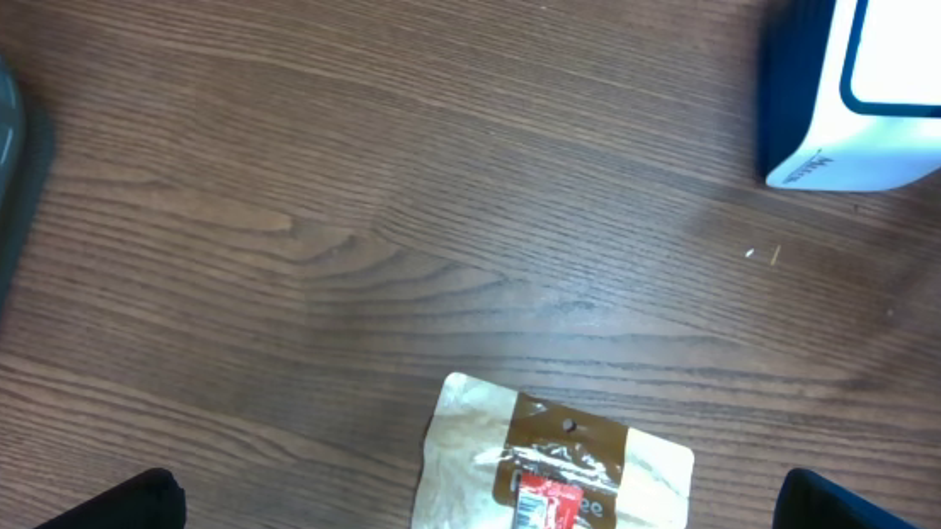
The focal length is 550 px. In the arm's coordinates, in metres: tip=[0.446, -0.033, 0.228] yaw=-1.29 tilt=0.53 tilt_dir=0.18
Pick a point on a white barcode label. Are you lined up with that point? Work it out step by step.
White barcode label: pixel (530, 516)
Where the gripper would land: (445, 393)
Gap right in the image ~ 0.047 m
Gap up in the image ~ -0.067 m
Image right, in the arm's axes = (cos(yaw), sin(yaw)) = (cos(-1.29), sin(-1.29)) = (0.277, -0.961)
Image up, in the arm's axes = (-sin(yaw), cos(yaw)) = (0.961, 0.277)
Move = gap right * image right + gap up * image up = 0.047 * (0.277, -0.961) + (-0.067) * (0.961, 0.277) = (-0.051, -0.064) m
Goal = tip + move = (0.446, -0.033) + (-0.051, -0.064) = (0.395, -0.097) m
Distance to move = sqrt((-0.051)**2 + (-0.064)**2) = 0.082 m
Lined up (within 0.02 m)? 0.082 >= 0.02, so no
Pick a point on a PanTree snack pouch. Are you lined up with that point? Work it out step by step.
PanTree snack pouch: pixel (504, 434)
Where the gripper would land: (445, 393)
Gap right in the image ~ 0.035 m
Gap up in the image ~ -0.025 m
Image right, in the arm's axes = (cos(yaw), sin(yaw)) = (cos(-1.29), sin(-1.29)) = (0.277, -0.961)
Image up, in the arm's axes = (-sin(yaw), cos(yaw)) = (0.961, 0.277)
Move = gap right * image right + gap up * image up = 0.035 * (0.277, -0.961) + (-0.025) * (0.961, 0.277) = (-0.014, -0.041) m
Goal = tip + move = (0.446, -0.033) + (-0.014, -0.041) = (0.432, -0.074) m
Distance to move = sqrt((-0.014)**2 + (-0.041)**2) = 0.043 m
Lined up (within 0.02 m)? 0.043 >= 0.02, so no
